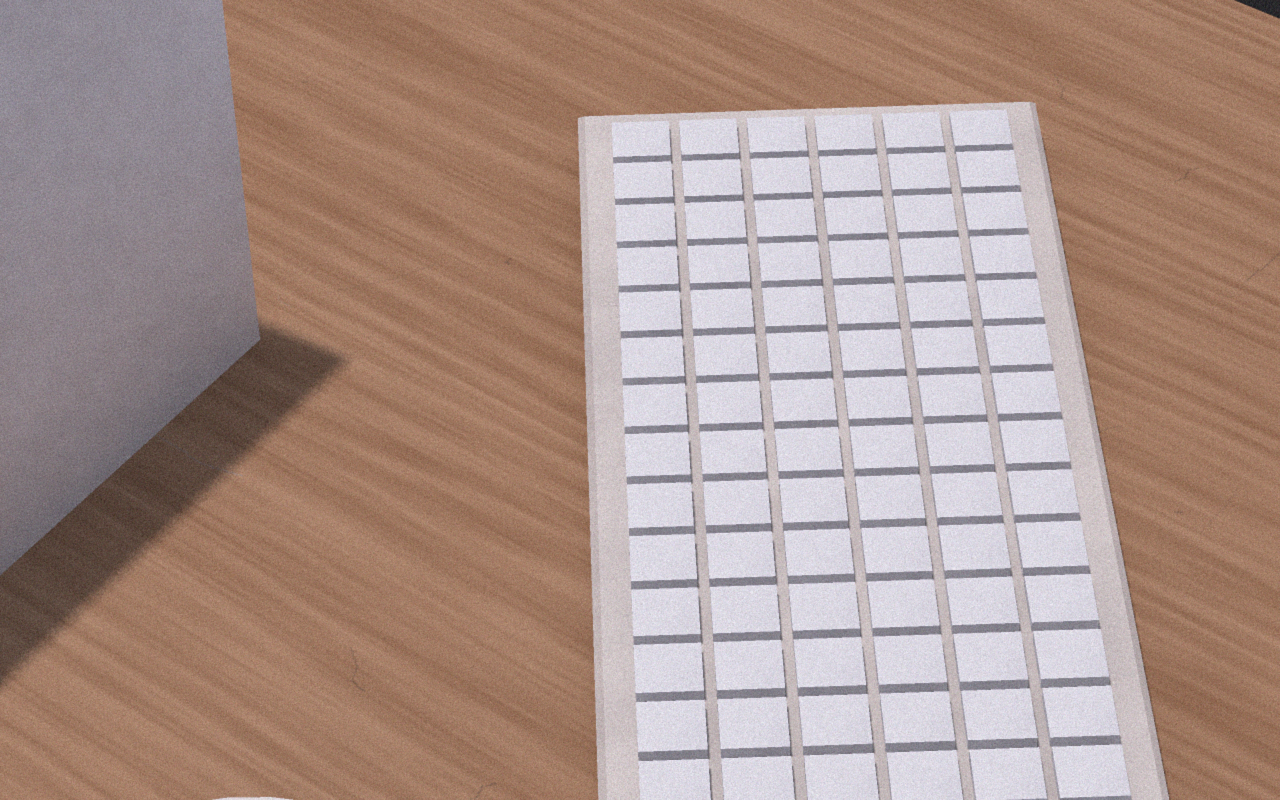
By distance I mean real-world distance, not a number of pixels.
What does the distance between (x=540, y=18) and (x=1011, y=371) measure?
0.224 metres

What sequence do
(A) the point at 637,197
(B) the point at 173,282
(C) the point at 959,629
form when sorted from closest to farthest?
(C) the point at 959,629 < (B) the point at 173,282 < (A) the point at 637,197

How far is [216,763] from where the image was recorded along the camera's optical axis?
86.0 centimetres

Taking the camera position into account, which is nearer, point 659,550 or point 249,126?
point 659,550

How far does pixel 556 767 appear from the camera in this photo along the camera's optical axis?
2.813 feet

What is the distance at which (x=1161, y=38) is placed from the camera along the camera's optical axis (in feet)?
3.537

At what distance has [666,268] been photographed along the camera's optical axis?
97.2cm

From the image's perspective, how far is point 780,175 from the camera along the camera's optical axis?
1.003 meters

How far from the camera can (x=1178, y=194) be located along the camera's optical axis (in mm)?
1021

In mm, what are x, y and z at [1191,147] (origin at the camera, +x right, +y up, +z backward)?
(157, 72, -1037)

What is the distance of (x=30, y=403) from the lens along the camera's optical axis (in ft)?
2.941

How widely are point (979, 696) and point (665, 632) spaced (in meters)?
0.077

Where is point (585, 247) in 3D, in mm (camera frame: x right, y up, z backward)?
(-15, 41, -986)

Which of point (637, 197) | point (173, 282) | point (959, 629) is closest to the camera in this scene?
point (959, 629)

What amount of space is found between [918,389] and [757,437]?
0.154ft

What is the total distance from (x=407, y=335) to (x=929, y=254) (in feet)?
0.465

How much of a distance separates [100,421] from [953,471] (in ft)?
0.710

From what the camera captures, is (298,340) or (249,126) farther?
(249,126)

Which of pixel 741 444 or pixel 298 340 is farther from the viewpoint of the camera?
pixel 298 340

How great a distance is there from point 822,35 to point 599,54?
2.63 inches

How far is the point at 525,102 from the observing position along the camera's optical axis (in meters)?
1.059

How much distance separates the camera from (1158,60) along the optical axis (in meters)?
1.070

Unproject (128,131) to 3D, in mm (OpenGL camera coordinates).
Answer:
(-125, 66, -892)
